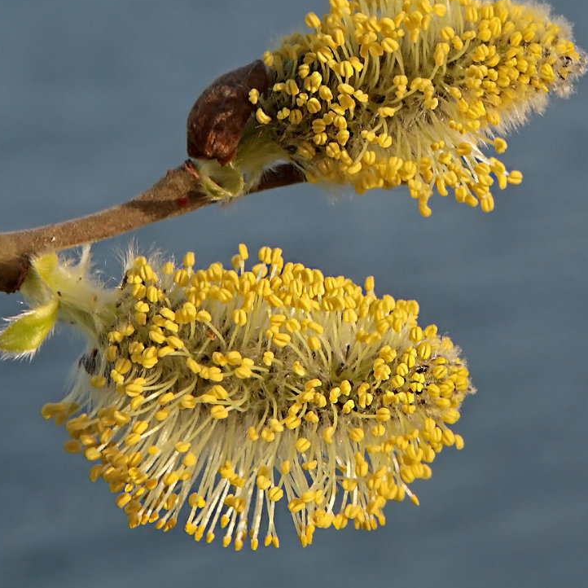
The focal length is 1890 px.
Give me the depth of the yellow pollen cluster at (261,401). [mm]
143
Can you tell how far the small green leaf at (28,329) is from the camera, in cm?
14.5
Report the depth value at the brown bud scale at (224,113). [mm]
143
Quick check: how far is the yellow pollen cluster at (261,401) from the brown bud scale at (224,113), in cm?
2.2
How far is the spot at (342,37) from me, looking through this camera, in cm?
13.9
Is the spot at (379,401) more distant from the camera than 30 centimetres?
No
